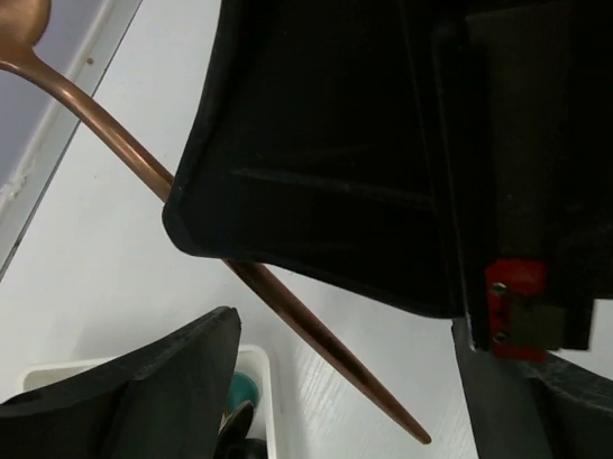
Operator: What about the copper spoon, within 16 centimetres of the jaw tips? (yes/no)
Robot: Yes.
